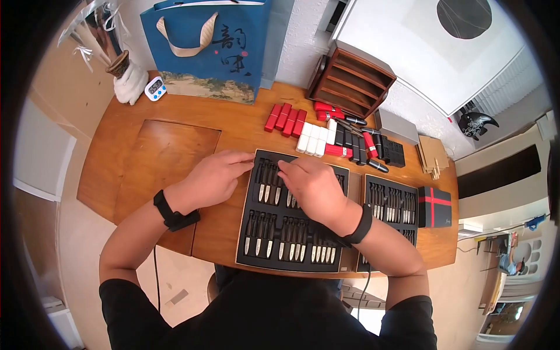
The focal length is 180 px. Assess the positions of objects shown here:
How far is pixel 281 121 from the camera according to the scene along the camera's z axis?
1.338 feet

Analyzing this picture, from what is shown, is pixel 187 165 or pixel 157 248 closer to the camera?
pixel 187 165

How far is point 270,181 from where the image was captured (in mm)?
376

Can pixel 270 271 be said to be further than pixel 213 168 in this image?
Yes

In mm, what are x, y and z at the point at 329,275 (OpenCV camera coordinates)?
(90, 210, 352)

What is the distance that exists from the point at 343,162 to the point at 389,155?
155 millimetres

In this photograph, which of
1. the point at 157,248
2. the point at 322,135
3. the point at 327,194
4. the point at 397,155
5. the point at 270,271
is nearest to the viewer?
the point at 327,194

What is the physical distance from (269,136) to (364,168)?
0.852 ft

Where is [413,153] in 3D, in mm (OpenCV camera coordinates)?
(437, -97, 515)

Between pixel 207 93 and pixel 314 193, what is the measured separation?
37.3 cm

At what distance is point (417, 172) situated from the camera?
50.1cm

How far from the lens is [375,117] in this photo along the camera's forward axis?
0.508 m

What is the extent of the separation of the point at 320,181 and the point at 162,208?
25.3cm

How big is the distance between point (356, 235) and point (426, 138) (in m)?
0.541

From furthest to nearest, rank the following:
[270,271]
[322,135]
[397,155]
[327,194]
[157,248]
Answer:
[157,248], [397,155], [322,135], [270,271], [327,194]

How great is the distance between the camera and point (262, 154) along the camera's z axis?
379mm

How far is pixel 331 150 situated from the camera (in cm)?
42.0

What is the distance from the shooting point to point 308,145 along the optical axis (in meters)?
0.409

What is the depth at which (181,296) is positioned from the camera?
86.6 cm

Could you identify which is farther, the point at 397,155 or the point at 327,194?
the point at 397,155

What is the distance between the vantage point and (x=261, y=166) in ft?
1.249

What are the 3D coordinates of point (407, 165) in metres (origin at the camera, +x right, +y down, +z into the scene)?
(0.390, -0.049, 0.497)

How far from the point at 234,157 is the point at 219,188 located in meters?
0.066
